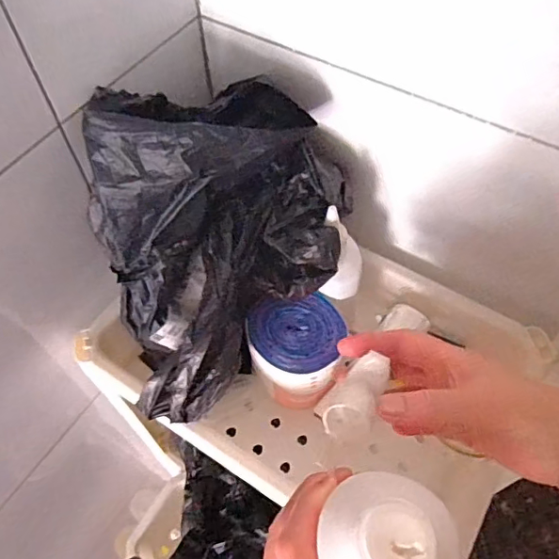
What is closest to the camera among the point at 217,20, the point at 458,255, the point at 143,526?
the point at 217,20

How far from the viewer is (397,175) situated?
443mm

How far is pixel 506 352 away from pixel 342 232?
18.1 cm

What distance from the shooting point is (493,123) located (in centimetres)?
35.5

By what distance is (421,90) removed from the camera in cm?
36.9

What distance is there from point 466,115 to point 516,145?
3.9 cm

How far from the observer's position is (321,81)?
0.41 meters

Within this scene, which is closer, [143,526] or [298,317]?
[298,317]

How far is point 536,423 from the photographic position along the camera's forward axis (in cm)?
30.0

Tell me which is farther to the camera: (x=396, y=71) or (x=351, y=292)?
(x=351, y=292)

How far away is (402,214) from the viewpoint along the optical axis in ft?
1.55

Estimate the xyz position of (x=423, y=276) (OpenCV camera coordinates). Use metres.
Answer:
(0.136, -0.003, 0.501)

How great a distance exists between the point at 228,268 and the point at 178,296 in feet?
0.25

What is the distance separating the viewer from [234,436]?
1.552 ft

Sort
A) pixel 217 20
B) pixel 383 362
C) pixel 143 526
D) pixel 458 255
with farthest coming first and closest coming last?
pixel 143 526
pixel 458 255
pixel 217 20
pixel 383 362

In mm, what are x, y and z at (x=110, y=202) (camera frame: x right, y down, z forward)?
(-123, -56, 384)

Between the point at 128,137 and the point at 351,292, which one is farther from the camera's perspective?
the point at 351,292

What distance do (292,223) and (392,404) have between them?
6.48 inches

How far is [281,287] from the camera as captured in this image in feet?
1.46

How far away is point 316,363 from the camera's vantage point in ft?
1.41

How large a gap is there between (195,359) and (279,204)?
0.14 meters

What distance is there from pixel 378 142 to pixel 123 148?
199 mm

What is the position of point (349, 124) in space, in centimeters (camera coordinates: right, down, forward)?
(5.7, -12.6, 42.9)
